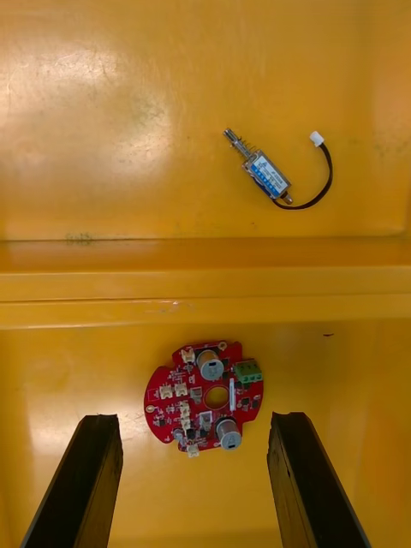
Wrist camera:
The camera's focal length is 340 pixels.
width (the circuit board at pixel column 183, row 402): 9 centimetres
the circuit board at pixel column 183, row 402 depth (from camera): 25 centimetres
